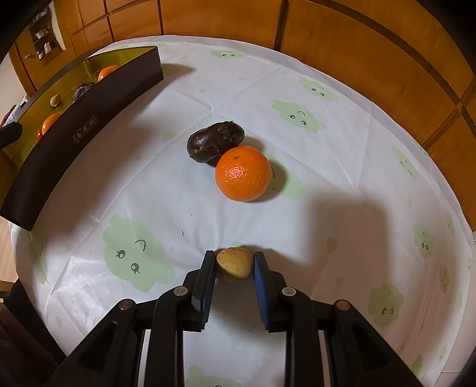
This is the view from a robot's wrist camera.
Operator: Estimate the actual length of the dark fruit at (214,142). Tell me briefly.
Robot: In real life, the dark fruit at (214,142) is about 0.044 metres long.
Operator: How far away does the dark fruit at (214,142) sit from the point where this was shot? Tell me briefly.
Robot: The depth of the dark fruit at (214,142) is 0.123 metres.
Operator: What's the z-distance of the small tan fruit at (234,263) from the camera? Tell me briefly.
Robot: The camera is separated from the small tan fruit at (234,263) by 0.107 metres.
